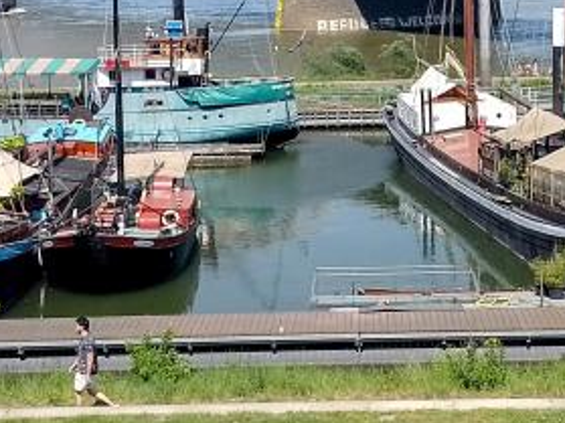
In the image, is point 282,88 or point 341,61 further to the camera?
point 341,61

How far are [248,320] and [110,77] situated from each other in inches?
1203

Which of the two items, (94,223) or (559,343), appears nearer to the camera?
(559,343)

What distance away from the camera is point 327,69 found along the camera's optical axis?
73.4m

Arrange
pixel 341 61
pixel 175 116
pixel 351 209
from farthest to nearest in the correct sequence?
pixel 341 61 > pixel 175 116 > pixel 351 209

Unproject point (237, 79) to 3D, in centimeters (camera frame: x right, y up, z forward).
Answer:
(-216, 639, 6415)

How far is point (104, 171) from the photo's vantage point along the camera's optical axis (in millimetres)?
39793

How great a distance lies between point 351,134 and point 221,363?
35.2 metres

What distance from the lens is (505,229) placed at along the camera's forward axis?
33.7 m

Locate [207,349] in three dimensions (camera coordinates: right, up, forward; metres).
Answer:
(-1.28, -2.37, 23.17)

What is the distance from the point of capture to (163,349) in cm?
2197

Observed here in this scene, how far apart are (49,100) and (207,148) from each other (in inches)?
369

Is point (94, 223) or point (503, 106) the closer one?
point (94, 223)

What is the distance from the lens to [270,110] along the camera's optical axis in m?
52.9

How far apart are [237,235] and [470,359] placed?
66.3 feet

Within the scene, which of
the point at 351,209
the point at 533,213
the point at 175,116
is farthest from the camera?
the point at 175,116

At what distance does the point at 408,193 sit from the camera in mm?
45065

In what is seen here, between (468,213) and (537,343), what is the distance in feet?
51.2

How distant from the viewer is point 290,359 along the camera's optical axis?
2264cm

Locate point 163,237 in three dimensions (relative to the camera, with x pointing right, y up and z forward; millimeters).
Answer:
(-2818, -611, 31626)

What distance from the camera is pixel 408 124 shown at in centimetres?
4776

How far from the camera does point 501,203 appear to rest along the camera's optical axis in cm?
3383

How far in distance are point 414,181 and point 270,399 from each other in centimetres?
2739
